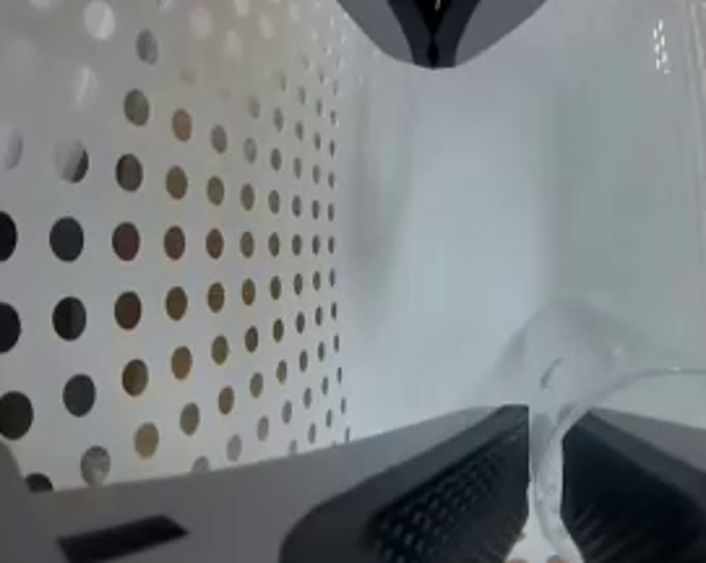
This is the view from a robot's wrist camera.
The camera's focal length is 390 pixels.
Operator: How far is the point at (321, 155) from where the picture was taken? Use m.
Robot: It's about 0.221 m away.
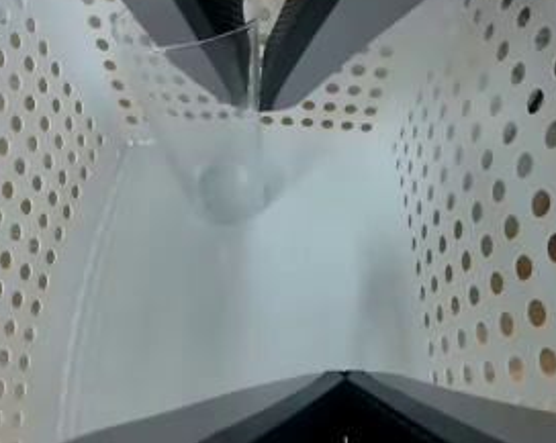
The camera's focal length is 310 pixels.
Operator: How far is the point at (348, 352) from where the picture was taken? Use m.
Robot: It's about 0.189 m away.
